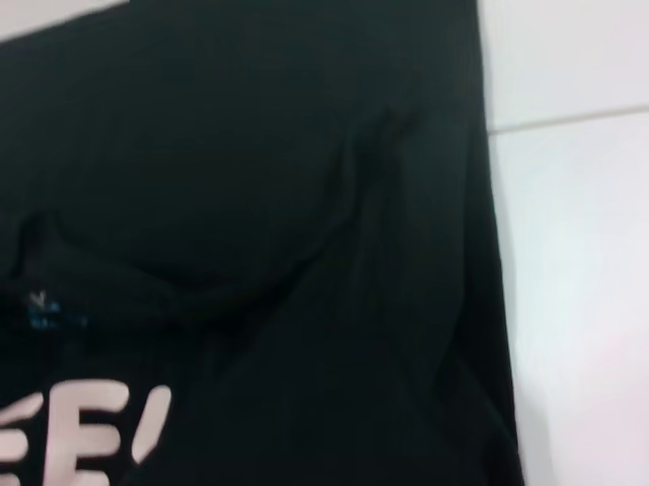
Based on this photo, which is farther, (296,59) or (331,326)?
(296,59)

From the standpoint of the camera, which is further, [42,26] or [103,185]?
[42,26]

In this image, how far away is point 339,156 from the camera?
34.1 cm

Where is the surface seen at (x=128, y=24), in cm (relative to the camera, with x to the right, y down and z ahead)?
(-15.7, -17.1, 48.0)

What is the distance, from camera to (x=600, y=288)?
266mm

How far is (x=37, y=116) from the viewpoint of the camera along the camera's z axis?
0.45m

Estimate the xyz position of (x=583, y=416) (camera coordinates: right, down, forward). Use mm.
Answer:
(99, 68, 243)

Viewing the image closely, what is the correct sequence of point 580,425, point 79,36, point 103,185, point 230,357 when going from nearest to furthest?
point 580,425, point 230,357, point 103,185, point 79,36

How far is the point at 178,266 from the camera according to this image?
0.34 meters

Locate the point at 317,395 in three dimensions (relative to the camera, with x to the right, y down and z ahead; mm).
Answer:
(-6, 66, 269)

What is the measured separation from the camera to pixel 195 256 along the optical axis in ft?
1.10

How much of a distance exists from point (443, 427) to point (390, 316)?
54 millimetres

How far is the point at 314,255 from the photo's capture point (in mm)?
310

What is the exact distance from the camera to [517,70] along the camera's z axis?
34.1 centimetres

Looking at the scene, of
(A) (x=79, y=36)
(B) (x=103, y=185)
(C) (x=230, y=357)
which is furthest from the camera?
(A) (x=79, y=36)

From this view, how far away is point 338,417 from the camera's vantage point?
261 mm

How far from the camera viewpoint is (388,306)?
0.918 feet

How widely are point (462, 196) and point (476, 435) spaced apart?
0.12 metres

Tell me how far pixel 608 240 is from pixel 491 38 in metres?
0.15

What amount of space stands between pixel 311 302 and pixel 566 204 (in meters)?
0.13

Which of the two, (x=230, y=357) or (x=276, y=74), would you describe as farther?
(x=276, y=74)

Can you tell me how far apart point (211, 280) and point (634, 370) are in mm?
201

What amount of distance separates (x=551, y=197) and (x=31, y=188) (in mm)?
325
